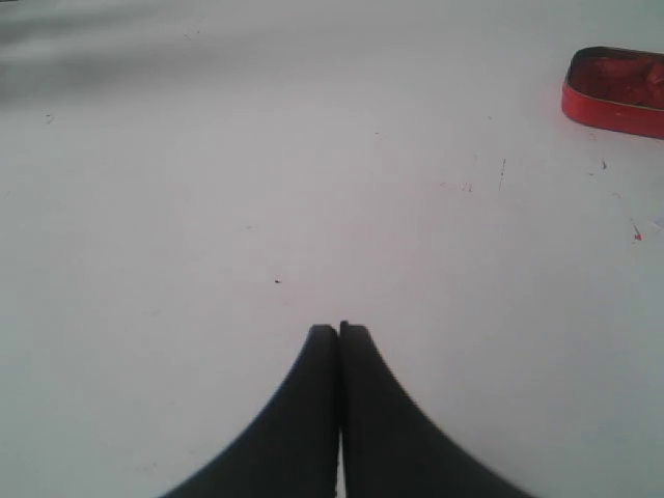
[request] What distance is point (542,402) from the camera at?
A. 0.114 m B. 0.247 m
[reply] B
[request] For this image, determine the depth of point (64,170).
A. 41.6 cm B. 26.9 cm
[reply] A
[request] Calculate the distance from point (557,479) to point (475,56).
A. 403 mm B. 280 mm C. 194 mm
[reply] A
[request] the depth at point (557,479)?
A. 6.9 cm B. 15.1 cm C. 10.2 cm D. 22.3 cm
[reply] D
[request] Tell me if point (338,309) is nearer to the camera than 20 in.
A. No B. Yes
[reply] B
